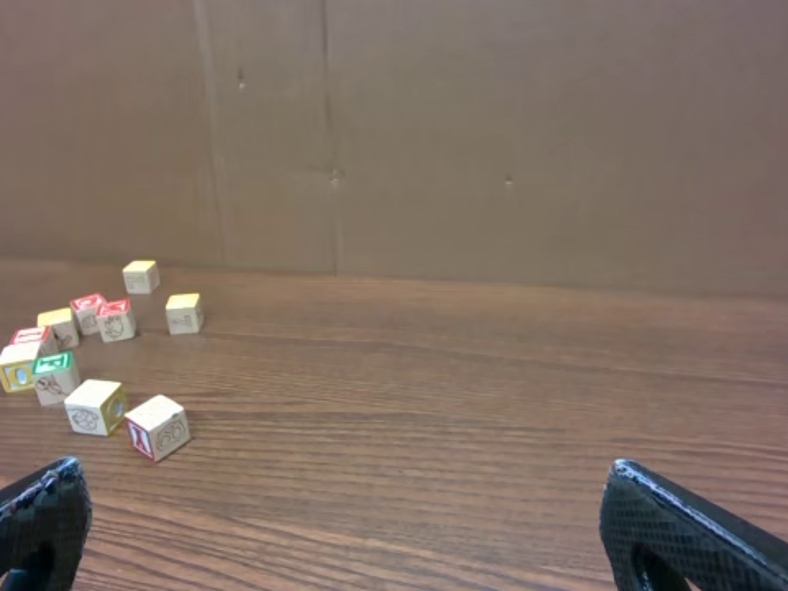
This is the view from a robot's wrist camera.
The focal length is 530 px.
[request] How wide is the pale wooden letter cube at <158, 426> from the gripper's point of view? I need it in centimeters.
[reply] 4.1 centimeters
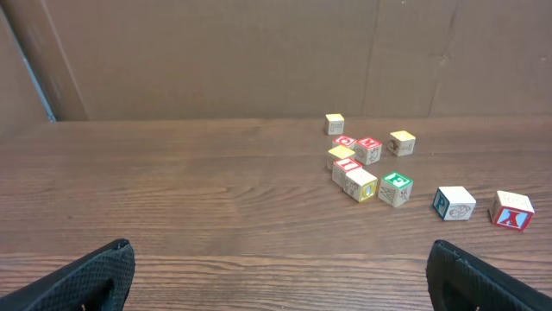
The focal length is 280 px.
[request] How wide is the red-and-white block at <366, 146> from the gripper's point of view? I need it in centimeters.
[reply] 4.0 centimeters
